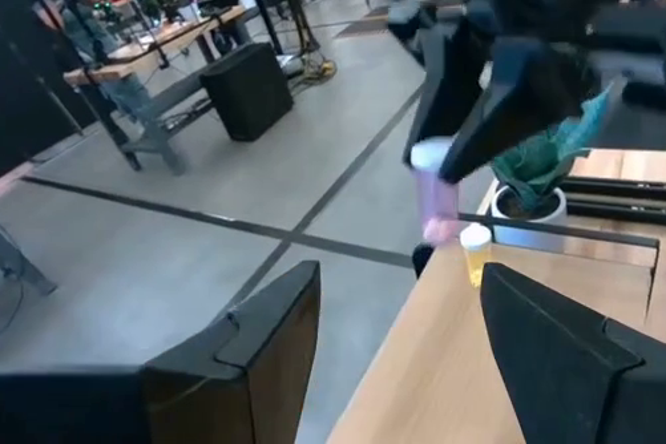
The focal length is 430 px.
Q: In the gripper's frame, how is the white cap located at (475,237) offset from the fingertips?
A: 8.3 centimeters to the right, 9.9 centimeters down, 25.4 centimeters forward
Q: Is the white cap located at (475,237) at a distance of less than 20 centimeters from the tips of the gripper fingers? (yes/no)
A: No
